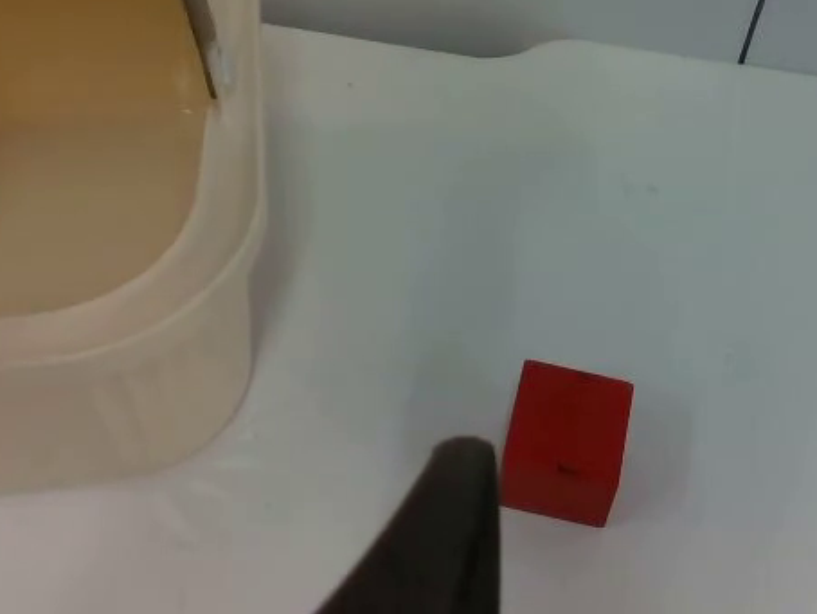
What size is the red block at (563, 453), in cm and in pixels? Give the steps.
True size ≈ 6.6 cm
Edge pixels: (550, 515), (582, 371)
Size in pixels = √((582 - 550)² + (515 - 371)²) = 148 px
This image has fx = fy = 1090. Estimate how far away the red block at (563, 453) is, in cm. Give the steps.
Depth = focal length · true size / size in pixels = 1090 · 6.6 / 148 = 48.6 cm
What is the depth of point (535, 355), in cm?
54.6
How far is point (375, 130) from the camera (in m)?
0.627
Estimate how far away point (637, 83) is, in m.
0.673
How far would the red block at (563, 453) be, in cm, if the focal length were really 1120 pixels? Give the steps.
Depth = focal length · true size / size in pixels = 1120 · 6.6 / 148 = 49.9 cm
